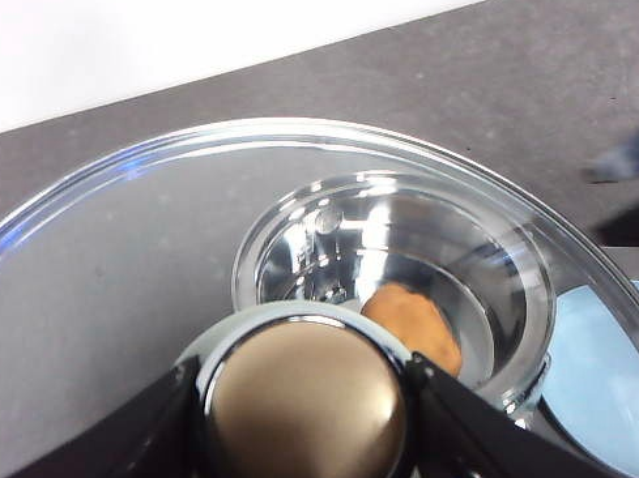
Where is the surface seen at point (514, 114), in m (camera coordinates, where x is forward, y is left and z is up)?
(0.790, -0.254, 0.163)

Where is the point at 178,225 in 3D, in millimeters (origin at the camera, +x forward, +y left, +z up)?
(560, 134, 13)

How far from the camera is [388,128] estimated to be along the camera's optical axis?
0.78 m

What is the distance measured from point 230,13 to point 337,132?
677 millimetres

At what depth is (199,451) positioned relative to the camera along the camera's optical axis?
0.356ft

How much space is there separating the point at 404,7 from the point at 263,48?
236 millimetres

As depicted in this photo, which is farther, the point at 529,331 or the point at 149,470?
the point at 529,331

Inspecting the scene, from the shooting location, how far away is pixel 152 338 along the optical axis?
0.55m

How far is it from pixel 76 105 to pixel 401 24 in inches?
19.83

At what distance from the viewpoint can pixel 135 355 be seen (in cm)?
54.1

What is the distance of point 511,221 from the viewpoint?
21.9 centimetres

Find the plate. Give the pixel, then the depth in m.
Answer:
(608, 385), 0.525 m

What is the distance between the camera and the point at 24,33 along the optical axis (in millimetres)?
712

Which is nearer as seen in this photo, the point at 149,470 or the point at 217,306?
the point at 149,470

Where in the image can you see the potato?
(412, 319)

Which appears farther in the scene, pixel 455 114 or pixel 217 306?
pixel 455 114

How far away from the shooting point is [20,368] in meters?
0.53

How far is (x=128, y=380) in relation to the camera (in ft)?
1.74

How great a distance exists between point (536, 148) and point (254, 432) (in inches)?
28.10

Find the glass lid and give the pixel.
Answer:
(73, 294)
